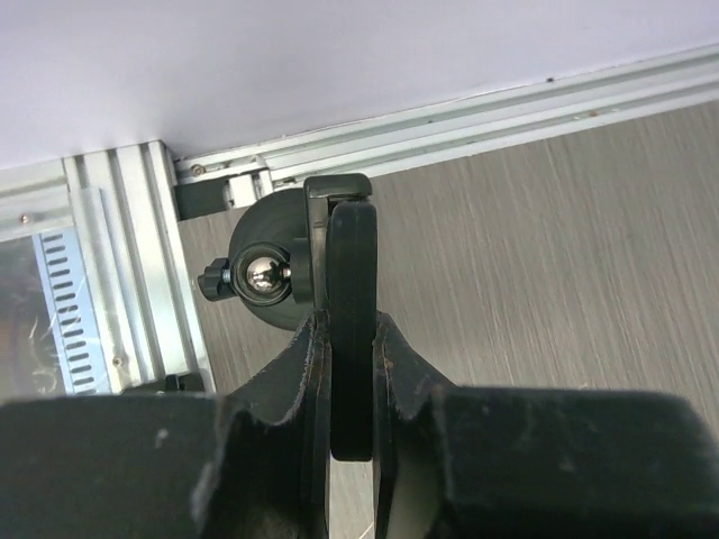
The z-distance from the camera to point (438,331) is 414 mm.
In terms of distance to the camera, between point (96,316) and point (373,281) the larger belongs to point (96,316).
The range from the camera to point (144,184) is 405 mm.
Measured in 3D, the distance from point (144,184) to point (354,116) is 216 mm.
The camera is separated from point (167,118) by 377 mm.
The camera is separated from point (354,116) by 457 mm.
